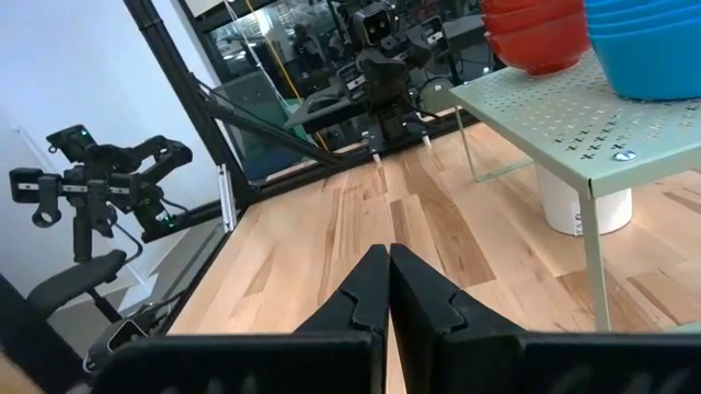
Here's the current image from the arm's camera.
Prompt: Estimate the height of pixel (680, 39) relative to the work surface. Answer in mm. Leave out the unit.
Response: 178

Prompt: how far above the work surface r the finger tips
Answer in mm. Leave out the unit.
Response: 179

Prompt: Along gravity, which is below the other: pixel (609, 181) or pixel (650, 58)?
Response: pixel (609, 181)

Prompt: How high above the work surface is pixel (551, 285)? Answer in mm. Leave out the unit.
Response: 0

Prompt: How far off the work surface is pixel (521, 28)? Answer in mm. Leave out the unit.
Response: 192

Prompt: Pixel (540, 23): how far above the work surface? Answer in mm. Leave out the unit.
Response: 191

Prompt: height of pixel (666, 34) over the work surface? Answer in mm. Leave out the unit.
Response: 182

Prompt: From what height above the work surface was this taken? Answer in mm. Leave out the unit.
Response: 242

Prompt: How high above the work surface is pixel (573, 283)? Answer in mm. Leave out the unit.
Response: 0

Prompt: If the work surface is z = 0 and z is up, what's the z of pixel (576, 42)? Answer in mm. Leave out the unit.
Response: 164

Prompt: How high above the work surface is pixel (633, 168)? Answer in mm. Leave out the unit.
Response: 139

